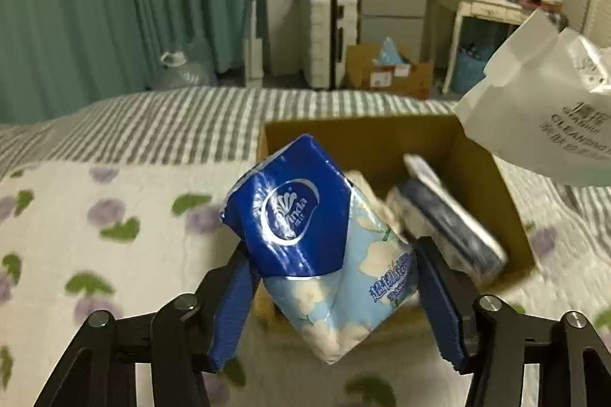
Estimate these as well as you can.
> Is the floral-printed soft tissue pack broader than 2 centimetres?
yes
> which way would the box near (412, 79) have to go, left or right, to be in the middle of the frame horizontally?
left
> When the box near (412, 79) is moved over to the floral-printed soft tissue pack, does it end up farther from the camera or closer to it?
closer
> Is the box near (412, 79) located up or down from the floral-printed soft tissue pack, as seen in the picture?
up
